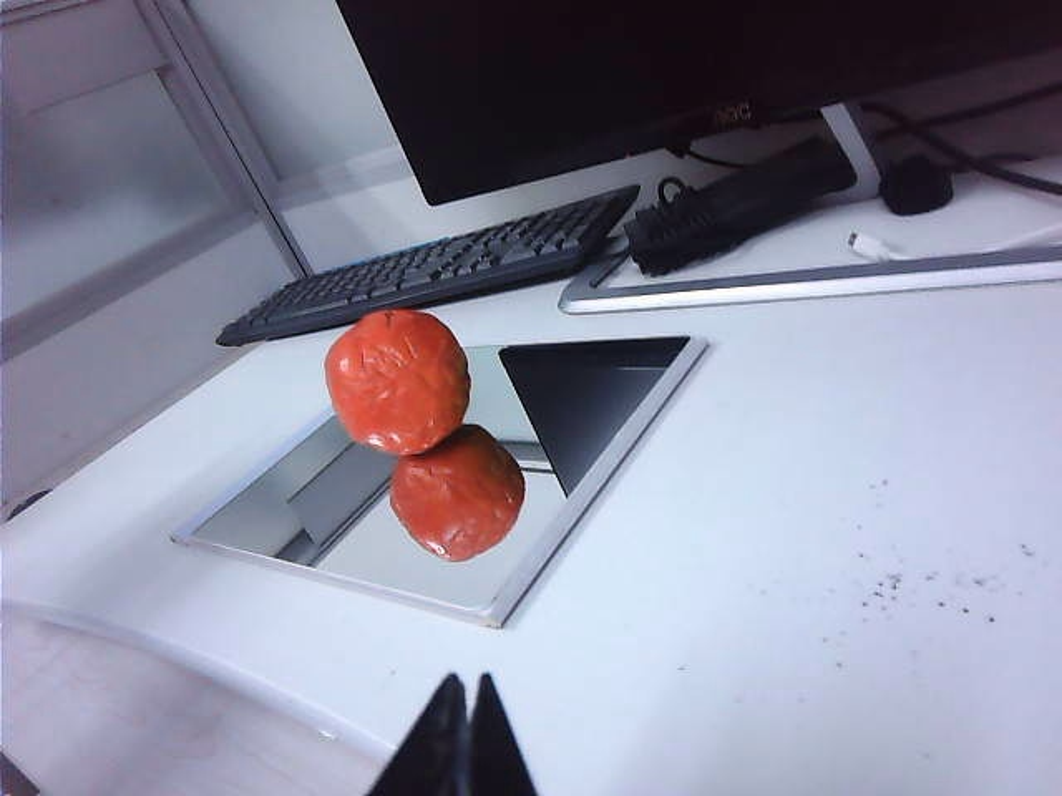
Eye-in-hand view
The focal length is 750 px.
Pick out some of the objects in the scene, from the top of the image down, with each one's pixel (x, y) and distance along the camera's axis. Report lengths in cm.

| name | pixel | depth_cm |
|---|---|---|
| black computer monitor | [478, 97] | 51.2 |
| black cable | [996, 106] | 46.2 |
| black cable | [908, 125] | 47.2 |
| black power adapter | [916, 184] | 43.5 |
| black keyboard | [551, 242] | 57.9 |
| white cable | [865, 246] | 40.5 |
| red ball | [399, 382] | 36.5 |
| square mirror | [568, 415] | 38.4 |
| red ball | [458, 499] | 34.4 |

